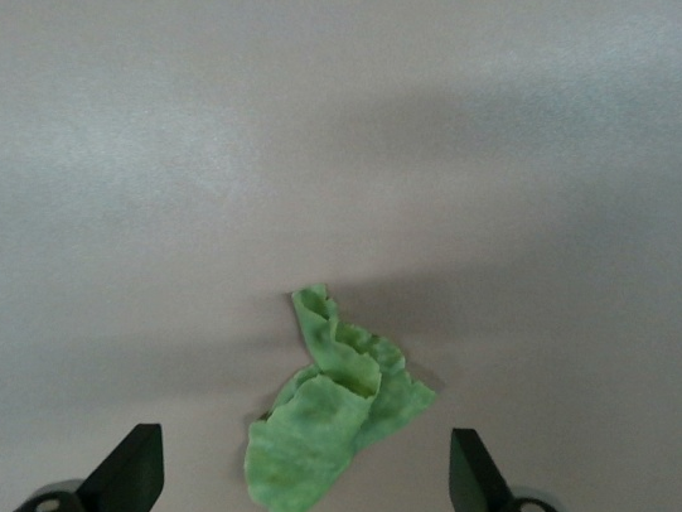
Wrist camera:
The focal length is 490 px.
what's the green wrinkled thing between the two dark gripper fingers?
it looks like a lettuce or cabbage leaf, maybe a fake one.
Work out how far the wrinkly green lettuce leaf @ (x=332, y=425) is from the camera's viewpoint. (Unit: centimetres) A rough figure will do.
24
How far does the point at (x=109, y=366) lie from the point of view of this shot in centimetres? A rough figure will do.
25
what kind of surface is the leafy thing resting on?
a plain greyish, slightly shiny surface
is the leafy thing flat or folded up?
folded and crumpled
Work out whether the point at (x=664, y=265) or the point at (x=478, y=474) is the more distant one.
point at (x=664, y=265)
